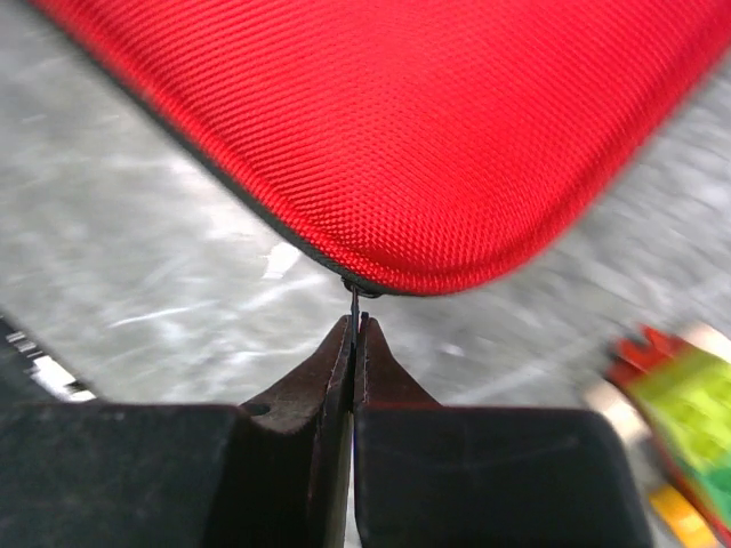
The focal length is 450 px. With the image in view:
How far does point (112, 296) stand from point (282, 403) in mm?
169

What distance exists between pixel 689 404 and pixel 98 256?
254 mm

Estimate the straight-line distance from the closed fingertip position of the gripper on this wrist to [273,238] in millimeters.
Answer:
76

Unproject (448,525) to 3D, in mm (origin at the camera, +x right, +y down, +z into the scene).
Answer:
(5, 16, 29)

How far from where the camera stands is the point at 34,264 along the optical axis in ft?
0.68

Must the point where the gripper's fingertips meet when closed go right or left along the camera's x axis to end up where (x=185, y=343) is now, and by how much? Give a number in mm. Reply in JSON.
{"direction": "left", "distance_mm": 84}

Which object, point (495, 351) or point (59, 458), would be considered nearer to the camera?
point (59, 458)

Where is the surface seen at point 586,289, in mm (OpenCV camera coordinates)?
(98, 8, 206)

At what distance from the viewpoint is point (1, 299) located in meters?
0.21

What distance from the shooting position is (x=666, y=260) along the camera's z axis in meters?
0.20

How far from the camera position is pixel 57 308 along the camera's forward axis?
0.688 ft

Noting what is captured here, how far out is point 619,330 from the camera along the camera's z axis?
20.9 centimetres

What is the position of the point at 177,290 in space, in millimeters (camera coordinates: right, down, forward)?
(-91, 9, 208)

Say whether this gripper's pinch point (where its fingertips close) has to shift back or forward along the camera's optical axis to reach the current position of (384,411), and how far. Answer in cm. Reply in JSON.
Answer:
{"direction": "back", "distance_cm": 11.5}

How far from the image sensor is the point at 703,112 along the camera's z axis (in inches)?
7.64

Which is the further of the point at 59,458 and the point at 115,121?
the point at 115,121

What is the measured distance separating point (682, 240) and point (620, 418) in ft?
0.28

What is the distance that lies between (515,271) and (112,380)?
0.20 meters

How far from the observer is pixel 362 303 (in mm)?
208

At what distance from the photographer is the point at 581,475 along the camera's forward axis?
30 millimetres

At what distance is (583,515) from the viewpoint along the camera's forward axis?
0.095ft

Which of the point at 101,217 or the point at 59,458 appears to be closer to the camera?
the point at 59,458

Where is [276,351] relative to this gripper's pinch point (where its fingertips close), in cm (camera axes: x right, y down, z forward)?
(-4.1, 1.9, 6.2)

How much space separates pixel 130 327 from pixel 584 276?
0.21 m
